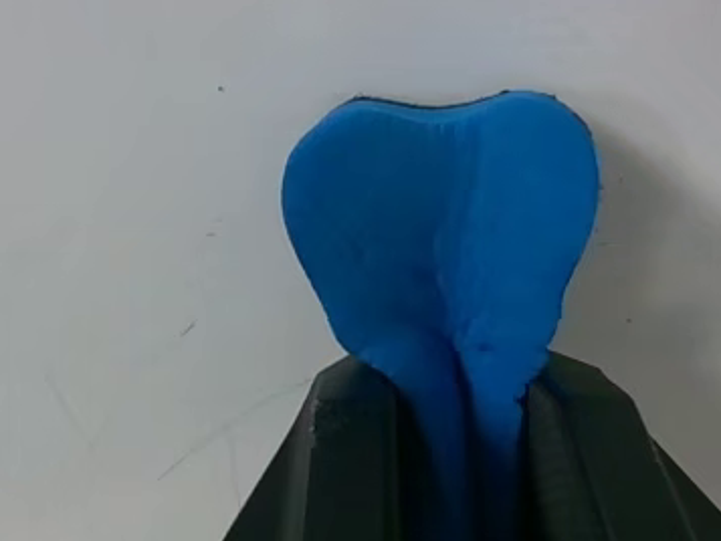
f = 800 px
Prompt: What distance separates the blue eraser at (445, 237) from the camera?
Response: 3.4 inches.

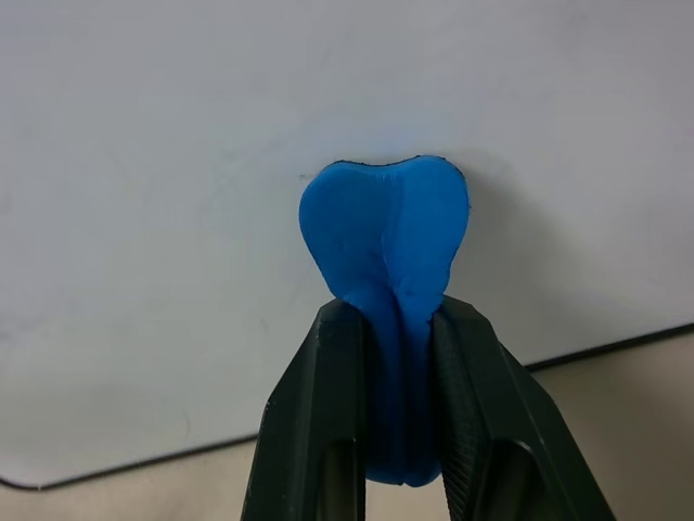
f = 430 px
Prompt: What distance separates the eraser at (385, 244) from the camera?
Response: 3.4 inches.

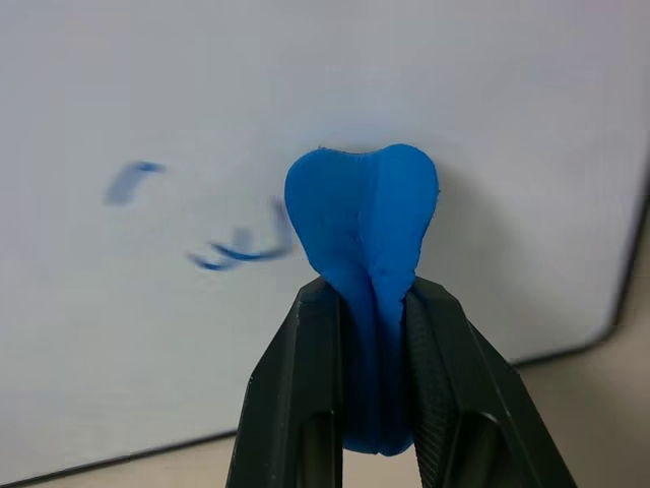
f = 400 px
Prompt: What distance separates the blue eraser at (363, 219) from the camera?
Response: 3.7 inches.

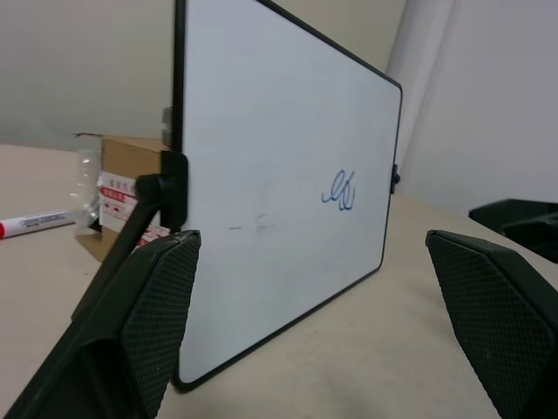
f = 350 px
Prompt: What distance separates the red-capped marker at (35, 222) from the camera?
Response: 12.6 inches.

